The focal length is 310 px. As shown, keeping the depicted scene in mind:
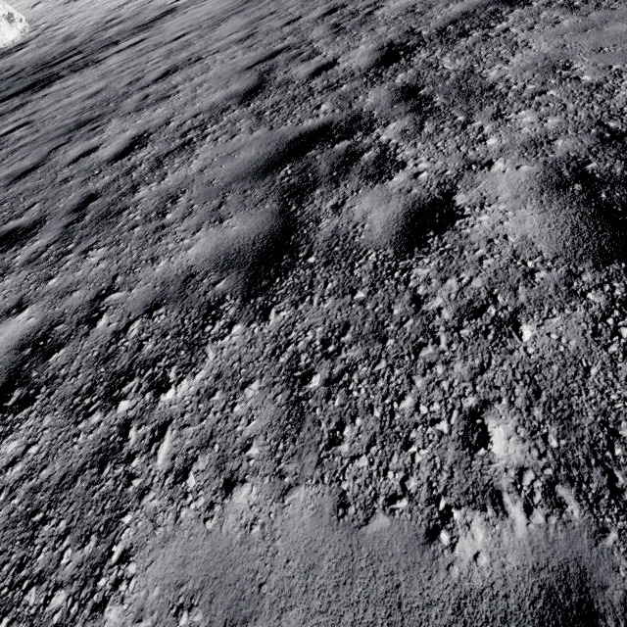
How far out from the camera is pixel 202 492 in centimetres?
148

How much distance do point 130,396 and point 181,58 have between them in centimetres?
961

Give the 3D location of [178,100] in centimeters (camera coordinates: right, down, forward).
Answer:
(-249, -393, 579)

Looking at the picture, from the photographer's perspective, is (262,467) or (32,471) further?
(32,471)

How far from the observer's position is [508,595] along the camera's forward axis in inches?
41.1

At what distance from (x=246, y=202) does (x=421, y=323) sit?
210 centimetres

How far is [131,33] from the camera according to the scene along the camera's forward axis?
13.1 meters

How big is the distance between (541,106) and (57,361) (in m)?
4.44

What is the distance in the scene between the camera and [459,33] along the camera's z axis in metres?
4.30

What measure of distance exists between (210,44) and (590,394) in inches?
426

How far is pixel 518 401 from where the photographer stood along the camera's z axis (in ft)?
4.55

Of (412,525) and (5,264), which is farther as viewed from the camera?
(5,264)

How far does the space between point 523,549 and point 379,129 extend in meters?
3.44

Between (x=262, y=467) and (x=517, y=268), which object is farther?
(x=517, y=268)

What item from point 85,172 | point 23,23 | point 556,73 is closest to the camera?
point 556,73

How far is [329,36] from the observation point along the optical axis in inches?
229

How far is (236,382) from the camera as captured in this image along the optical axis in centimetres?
180

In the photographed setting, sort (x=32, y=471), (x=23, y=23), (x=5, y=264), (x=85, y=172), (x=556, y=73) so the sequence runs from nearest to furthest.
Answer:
(x=32, y=471) → (x=556, y=73) → (x=5, y=264) → (x=85, y=172) → (x=23, y=23)

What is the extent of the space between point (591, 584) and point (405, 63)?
5.25m

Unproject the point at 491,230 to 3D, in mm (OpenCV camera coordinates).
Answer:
(1144, -533, 2018)

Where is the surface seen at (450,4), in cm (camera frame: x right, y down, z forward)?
(226, -511, 519)

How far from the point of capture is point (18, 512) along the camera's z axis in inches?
64.5

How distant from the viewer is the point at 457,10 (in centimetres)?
492
